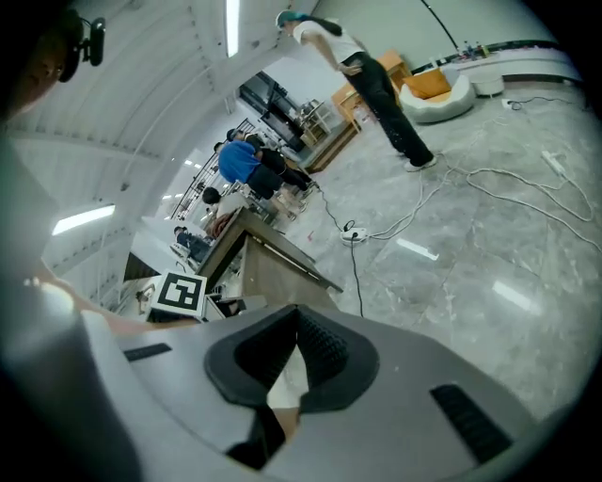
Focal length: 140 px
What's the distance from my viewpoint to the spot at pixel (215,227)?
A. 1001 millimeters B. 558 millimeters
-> B. 558 millimeters
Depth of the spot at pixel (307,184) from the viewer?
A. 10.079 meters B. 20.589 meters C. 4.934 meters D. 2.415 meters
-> D. 2.415 meters
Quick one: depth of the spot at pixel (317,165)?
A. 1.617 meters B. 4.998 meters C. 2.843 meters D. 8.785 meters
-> C. 2.843 meters
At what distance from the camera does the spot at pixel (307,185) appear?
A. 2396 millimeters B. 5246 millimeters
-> A. 2396 millimeters
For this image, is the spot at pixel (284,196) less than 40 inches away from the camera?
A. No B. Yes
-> A. No
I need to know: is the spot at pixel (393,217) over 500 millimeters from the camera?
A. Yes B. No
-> A. Yes
